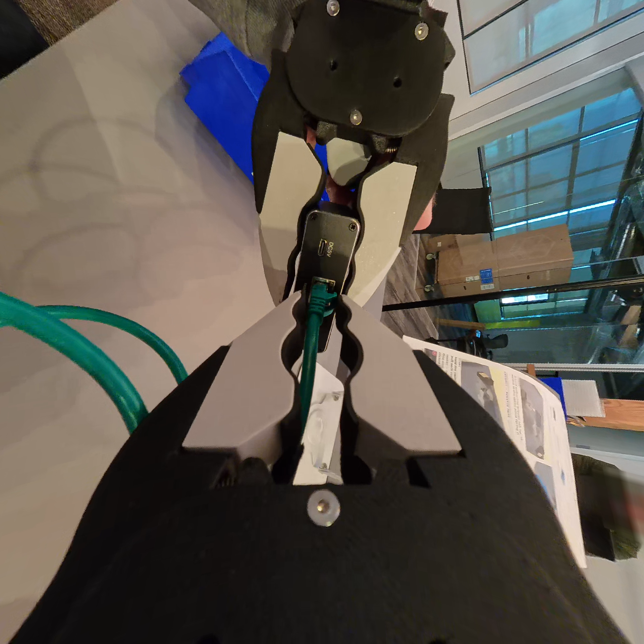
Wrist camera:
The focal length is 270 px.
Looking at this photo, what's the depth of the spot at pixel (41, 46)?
Approximately 28cm

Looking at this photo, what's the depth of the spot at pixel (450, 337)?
Approximately 489cm

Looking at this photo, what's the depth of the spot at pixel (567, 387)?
Approximately 136cm

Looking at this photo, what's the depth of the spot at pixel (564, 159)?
Approximately 430cm

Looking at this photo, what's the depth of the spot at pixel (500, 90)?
Approximately 394cm

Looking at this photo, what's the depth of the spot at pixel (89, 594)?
Approximately 4cm

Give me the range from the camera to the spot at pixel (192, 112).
Approximately 36cm

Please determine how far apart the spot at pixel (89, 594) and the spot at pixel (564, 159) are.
Approximately 635cm

